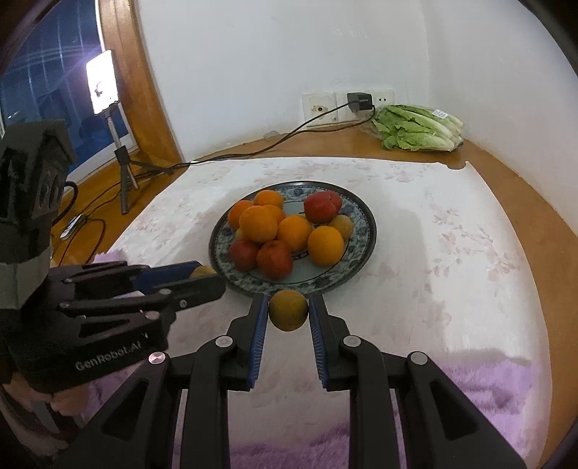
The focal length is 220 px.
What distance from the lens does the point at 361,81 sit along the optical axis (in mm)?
451

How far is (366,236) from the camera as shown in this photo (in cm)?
21.1

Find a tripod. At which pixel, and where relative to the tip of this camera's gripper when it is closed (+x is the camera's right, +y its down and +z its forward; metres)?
(122, 156), offset (-0.385, -0.233, 0.247)

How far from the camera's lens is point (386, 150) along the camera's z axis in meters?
0.381

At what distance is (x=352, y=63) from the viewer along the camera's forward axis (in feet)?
1.367

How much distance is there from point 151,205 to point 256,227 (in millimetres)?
298

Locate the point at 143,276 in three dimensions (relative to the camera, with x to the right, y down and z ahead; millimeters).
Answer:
(-104, 25, 132)

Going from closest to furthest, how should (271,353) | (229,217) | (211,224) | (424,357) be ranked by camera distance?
1. (424,357)
2. (271,353)
3. (229,217)
4. (211,224)

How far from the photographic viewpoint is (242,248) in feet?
0.656

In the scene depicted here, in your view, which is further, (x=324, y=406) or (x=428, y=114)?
(x=428, y=114)

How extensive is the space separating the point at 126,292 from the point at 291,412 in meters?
0.146

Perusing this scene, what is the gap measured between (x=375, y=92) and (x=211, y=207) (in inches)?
20.50

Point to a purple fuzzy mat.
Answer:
(496,391)

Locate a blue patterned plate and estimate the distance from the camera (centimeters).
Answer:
(365, 224), 22.2 centimeters

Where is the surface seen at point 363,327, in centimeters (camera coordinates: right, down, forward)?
(5.9, 6.8, 16.0)

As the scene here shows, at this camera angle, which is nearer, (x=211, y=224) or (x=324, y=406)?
(x=324, y=406)

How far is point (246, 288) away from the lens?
0.618ft

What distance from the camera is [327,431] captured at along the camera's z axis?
0.109m

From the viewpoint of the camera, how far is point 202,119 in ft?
1.486

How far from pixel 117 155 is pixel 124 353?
1.669ft
